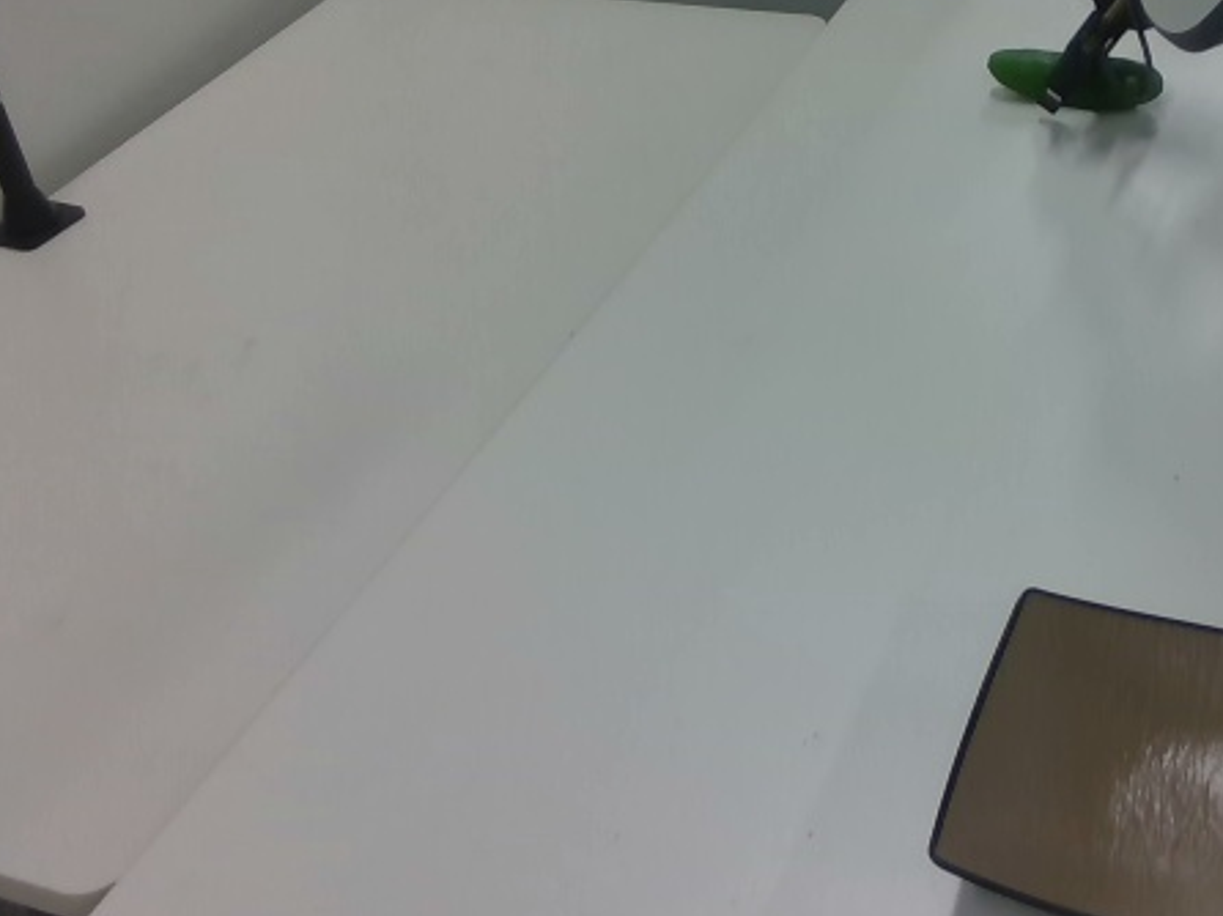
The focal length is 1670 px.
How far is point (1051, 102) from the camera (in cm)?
153.9
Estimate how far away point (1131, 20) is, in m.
1.45
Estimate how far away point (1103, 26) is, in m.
1.47
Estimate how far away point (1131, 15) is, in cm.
144.7
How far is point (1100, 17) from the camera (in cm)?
146.3
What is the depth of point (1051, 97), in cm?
153.4
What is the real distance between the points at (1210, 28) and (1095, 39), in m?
0.21
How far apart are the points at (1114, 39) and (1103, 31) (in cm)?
2.2
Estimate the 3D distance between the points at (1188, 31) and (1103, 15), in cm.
20.0
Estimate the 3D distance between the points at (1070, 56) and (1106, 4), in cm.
5.3
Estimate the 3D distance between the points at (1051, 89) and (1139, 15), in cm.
11.5
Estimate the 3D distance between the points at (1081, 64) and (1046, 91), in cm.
7.8
